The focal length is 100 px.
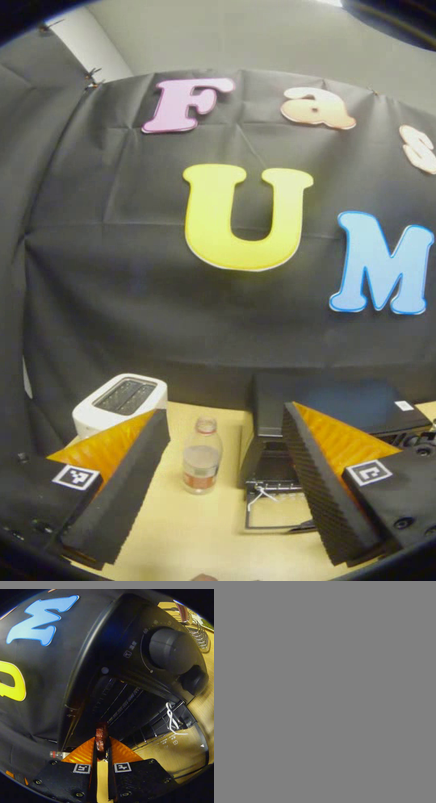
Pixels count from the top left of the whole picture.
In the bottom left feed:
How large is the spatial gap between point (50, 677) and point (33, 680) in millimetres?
99

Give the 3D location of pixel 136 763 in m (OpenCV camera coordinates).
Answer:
(0.029, 0.068, 0.062)

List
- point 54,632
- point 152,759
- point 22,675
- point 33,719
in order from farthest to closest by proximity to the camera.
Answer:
1. point 33,719
2. point 22,675
3. point 54,632
4. point 152,759

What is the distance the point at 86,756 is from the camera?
0.272ft

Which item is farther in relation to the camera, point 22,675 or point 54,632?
point 22,675

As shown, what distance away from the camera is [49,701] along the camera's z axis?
1.446 ft

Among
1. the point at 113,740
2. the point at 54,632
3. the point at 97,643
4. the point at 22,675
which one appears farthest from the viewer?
the point at 22,675

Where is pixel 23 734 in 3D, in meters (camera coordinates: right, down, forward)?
(-0.654, 0.348, 0.474)

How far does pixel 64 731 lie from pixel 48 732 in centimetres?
62.9

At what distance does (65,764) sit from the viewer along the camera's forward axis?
58mm

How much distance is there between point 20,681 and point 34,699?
0.482 feet

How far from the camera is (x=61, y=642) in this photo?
281 mm

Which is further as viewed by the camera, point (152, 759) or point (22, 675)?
point (22, 675)

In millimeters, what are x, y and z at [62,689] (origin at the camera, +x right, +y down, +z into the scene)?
(-207, -33, 412)

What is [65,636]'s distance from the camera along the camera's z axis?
268mm

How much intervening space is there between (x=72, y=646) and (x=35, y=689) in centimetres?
29.7

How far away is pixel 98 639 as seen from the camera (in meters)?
0.040

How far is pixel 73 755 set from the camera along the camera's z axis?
8.1cm

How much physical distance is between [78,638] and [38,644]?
0.583ft

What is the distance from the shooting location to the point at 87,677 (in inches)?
2.10

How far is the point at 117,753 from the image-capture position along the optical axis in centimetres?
9.0

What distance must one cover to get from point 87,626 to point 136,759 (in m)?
0.417

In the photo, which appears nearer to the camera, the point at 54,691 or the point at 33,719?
the point at 54,691
